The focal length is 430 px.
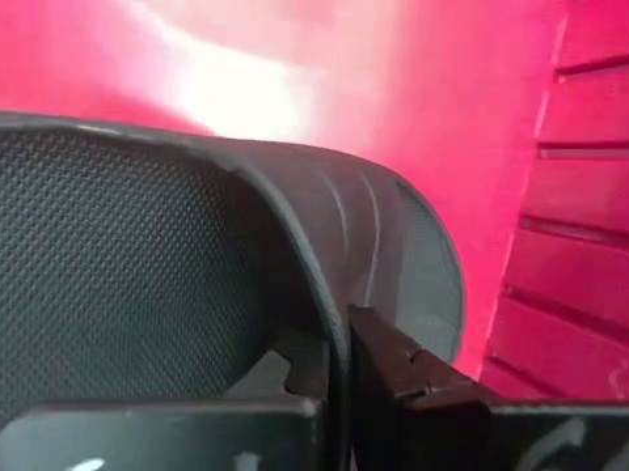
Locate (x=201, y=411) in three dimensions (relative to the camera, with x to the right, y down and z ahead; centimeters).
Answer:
(-0.9, 1.5, 3.5)

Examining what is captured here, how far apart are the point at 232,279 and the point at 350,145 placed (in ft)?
0.219

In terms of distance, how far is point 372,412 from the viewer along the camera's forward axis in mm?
72

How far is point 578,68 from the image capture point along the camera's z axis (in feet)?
0.537

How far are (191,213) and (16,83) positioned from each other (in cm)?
6.3

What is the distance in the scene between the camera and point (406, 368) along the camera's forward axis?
6.8cm

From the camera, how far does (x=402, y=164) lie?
0.159 metres

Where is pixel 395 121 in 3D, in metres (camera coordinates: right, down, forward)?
(0.029, -0.041, 0.155)

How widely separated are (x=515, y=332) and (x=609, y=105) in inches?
3.49

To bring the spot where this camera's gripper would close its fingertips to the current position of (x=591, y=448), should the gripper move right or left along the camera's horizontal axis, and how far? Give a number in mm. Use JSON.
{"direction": "right", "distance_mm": 20}

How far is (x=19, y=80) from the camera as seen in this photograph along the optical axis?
0.110 m

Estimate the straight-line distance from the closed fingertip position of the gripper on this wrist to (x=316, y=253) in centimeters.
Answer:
3.1

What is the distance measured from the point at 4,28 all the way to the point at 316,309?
110mm

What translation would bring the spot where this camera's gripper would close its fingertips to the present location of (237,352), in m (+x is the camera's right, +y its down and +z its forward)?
(-0.026, 0.015, 0.011)

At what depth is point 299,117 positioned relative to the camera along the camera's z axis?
0.142 meters

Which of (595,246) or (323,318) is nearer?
(323,318)

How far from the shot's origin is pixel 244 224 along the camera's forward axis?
10.7 centimetres

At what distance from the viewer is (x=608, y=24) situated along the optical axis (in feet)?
0.504

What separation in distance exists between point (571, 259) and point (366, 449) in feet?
0.385

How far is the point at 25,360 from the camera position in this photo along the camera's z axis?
0.097 metres

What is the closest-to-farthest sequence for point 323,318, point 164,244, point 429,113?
point 323,318, point 164,244, point 429,113

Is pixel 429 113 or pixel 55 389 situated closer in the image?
pixel 55 389

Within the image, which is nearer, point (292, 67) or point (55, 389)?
point (55, 389)

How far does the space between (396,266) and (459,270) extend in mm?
33

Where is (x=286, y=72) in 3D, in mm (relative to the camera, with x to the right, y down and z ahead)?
(-9, -53, 138)

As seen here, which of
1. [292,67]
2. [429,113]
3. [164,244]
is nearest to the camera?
[164,244]

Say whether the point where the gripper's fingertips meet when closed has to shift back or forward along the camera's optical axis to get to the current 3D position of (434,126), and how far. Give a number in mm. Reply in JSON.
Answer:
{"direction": "forward", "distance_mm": 52}
